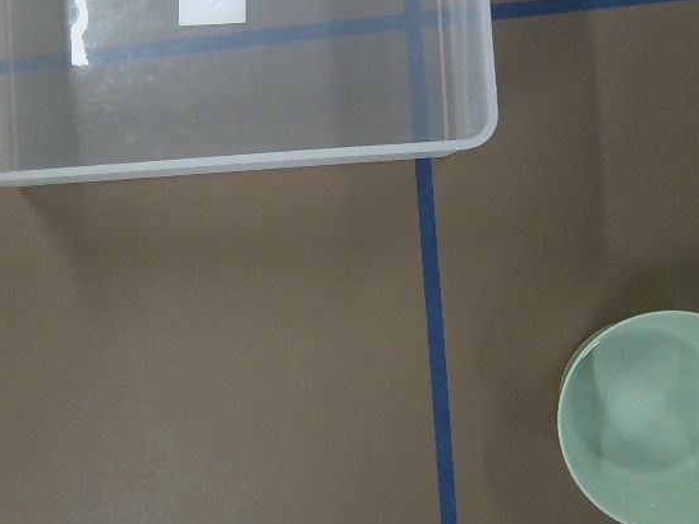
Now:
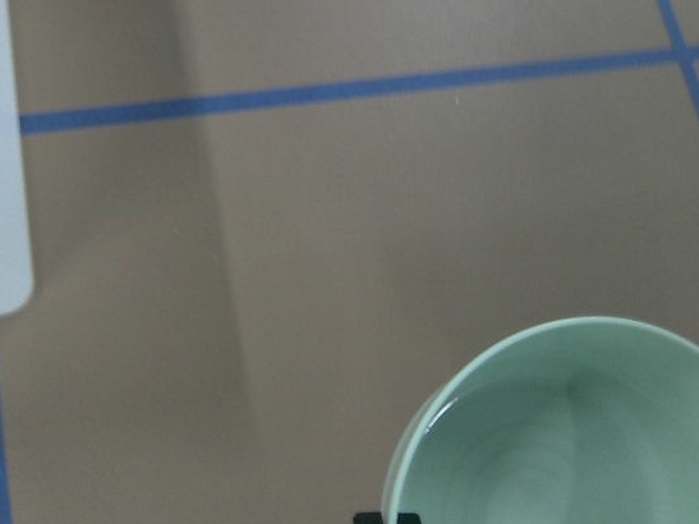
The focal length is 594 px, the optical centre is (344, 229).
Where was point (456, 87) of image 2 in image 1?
out of view
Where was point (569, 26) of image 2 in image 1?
out of view
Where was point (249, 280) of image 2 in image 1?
[617, 147]
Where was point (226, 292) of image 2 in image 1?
[598, 155]
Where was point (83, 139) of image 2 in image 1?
[498, 27]
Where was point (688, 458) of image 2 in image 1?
out of view
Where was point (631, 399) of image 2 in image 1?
out of view
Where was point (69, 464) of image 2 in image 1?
[479, 261]
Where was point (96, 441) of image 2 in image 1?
[497, 249]
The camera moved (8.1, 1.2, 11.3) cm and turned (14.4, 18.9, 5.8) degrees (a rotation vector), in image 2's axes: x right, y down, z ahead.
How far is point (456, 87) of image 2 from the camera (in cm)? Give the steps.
In image 1: out of view, so can't triangulate
Depth ≈ 32.2 cm
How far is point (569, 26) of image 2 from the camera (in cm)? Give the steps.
In image 1: out of view, so can't triangulate
Depth ≈ 34.7 cm
